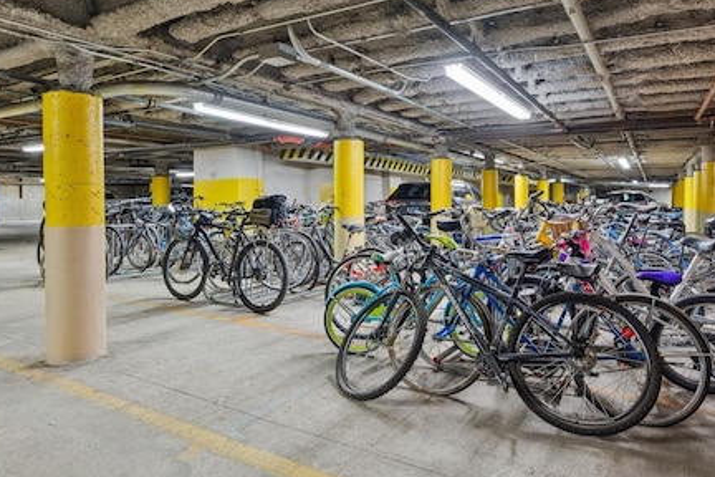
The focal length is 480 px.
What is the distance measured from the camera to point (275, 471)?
2.07 meters

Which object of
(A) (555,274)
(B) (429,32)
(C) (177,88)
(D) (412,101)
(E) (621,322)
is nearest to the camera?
(E) (621,322)

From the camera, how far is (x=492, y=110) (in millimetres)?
6238

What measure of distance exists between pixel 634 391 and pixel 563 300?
87 centimetres

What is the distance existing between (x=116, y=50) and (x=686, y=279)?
4.08m

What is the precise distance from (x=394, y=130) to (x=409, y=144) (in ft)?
1.84

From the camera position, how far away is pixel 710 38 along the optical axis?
3417 millimetres

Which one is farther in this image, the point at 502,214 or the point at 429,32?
the point at 502,214

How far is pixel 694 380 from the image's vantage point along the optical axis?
2.64 metres

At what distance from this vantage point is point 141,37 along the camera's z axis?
3410mm

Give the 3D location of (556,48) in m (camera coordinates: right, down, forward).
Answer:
(1.55, -1.48, 3.54)

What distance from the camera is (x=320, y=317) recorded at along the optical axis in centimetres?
469

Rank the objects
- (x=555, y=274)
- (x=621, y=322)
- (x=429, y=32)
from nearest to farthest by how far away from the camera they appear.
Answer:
(x=621, y=322)
(x=555, y=274)
(x=429, y=32)

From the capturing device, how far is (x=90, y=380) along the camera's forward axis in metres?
3.13

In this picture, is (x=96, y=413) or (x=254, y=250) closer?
(x=96, y=413)

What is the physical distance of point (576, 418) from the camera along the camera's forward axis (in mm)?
2394

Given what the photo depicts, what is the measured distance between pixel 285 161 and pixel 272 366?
814 cm

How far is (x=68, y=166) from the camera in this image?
3300mm

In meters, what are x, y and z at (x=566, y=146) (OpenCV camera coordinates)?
(4.54, -2.00, 9.99)

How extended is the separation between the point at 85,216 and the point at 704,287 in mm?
4134

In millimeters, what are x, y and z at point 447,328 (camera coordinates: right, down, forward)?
(547, 532, 2870)

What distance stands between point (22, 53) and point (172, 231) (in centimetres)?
288
